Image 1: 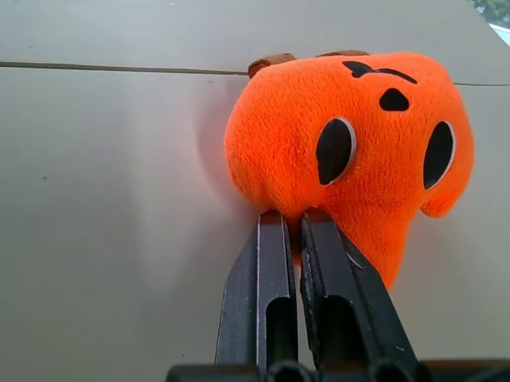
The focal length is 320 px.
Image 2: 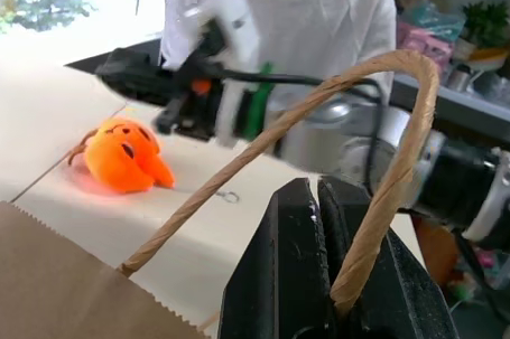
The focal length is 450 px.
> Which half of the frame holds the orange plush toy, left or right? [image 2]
Left.
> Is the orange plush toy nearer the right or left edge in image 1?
Right.
